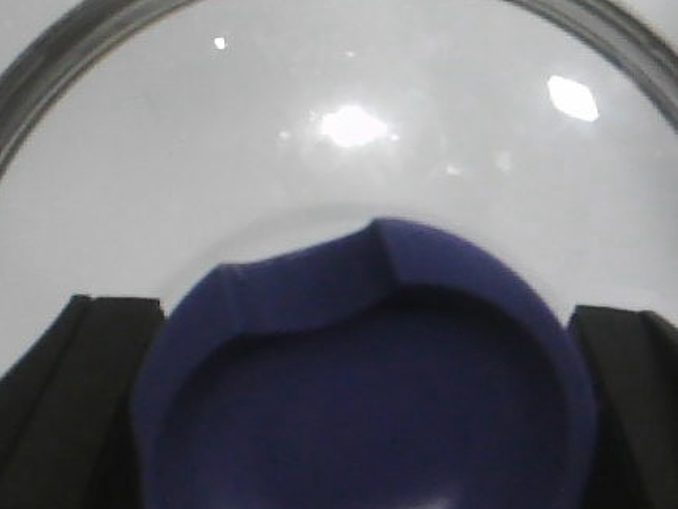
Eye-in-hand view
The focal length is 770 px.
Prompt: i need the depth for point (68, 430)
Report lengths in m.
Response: Estimated at 0.083 m.

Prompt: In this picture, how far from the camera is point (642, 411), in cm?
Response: 8.7 cm from the camera.

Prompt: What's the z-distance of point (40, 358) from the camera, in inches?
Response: 3.6 in, roughly.

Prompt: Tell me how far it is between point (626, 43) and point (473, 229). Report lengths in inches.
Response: It comes to 5.1 in.

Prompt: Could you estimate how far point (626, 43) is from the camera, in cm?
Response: 15.1 cm.

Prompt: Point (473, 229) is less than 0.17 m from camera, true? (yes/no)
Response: no

